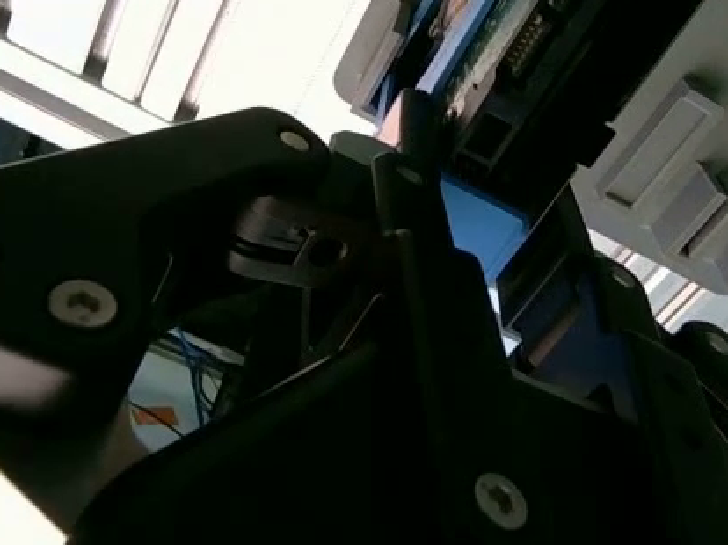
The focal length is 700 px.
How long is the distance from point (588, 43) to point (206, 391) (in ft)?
4.284

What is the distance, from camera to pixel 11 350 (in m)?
0.066

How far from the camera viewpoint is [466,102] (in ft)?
0.427

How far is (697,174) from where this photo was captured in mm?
271

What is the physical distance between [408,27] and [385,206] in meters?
0.167

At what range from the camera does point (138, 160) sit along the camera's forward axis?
9.4 cm

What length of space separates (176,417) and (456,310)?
1.427 m

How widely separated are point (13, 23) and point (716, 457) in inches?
11.64

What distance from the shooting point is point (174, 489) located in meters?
0.065

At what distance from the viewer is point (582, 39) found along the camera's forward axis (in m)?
0.112

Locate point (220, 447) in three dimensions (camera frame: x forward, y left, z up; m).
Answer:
(0.070, 0.014, -0.017)

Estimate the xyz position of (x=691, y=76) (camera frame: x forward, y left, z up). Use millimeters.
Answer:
(251, -126, 75)

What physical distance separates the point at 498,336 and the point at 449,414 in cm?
1.7

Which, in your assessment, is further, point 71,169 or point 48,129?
point 48,129

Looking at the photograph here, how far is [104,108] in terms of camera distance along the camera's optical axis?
0.974 ft

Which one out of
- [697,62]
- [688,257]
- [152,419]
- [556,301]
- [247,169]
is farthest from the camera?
[152,419]

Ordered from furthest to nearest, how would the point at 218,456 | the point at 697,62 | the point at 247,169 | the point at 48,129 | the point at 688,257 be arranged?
the point at 48,129 > the point at 688,257 > the point at 697,62 > the point at 247,169 > the point at 218,456

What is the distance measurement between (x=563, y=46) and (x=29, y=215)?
85 mm

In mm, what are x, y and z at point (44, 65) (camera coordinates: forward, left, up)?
(289, 130, 85)

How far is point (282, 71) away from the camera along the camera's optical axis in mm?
279

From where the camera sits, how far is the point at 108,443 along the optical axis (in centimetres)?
7.3

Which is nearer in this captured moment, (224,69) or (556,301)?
(556,301)
